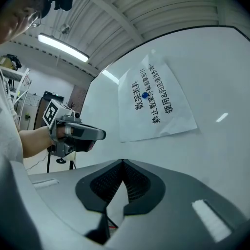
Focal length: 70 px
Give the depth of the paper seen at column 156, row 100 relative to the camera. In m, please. roughly 0.181 m
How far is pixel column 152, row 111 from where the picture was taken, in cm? roughly 18.4 cm
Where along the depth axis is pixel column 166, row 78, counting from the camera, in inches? roughly 6.7 in
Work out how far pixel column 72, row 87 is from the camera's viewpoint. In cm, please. roughly 391.3 cm
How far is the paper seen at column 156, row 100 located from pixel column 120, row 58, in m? roughly 0.449 m
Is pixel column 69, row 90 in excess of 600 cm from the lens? no
